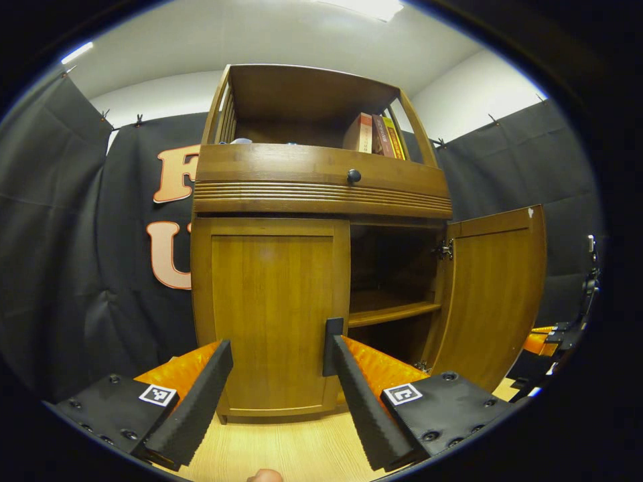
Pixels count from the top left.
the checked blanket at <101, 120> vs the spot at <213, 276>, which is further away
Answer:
I'd need a view that shows the checked blanket, and this one doesn't.
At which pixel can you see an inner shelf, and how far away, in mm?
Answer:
<388, 311>, 449 mm
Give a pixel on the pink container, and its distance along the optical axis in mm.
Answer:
I don't see the pink container anywhere in the frame.
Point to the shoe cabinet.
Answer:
<321, 181>
